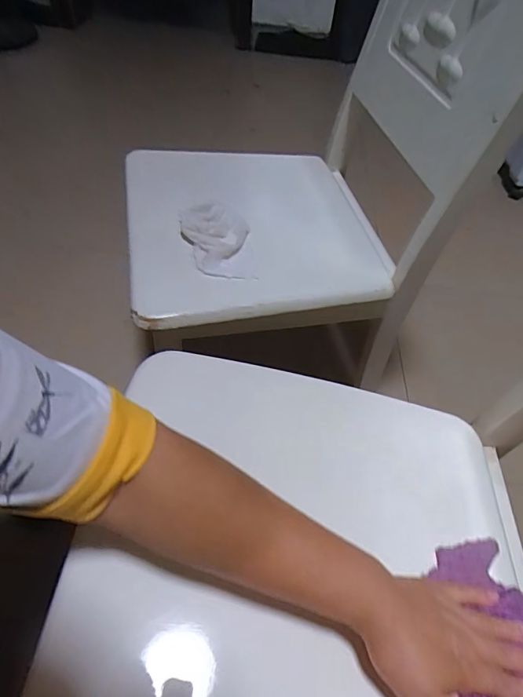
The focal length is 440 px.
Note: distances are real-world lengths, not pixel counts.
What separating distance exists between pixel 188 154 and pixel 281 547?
0.754 m

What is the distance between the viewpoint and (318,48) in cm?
221.5

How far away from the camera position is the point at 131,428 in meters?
0.290

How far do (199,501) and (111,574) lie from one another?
0.430ft

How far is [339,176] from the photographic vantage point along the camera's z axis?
88.0 centimetres

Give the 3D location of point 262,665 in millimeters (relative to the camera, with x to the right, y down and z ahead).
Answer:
(1, 248, 342)

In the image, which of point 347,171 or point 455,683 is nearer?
point 455,683

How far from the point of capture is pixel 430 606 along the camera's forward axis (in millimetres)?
344

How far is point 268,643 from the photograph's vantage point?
0.349 meters

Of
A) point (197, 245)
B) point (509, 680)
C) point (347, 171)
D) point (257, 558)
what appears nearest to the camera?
point (257, 558)

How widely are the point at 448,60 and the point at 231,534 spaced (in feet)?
1.984

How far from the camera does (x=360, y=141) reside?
804 mm

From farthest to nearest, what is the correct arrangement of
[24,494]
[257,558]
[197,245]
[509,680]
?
1. [197,245]
2. [509,680]
3. [257,558]
4. [24,494]

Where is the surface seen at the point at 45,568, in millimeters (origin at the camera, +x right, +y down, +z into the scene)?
(-389, 397, 788)

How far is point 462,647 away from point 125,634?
26.1cm

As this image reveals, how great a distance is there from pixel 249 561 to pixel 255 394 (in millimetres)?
228

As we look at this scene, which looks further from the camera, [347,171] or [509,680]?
[347,171]

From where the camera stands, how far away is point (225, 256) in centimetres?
64.1

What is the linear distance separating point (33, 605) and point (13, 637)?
0.050 meters

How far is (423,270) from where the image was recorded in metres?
0.634

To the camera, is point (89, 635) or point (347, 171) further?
point (347, 171)

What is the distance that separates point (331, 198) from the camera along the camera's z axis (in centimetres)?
74.9

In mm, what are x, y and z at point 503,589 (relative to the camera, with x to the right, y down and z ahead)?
(219, 218, 395)
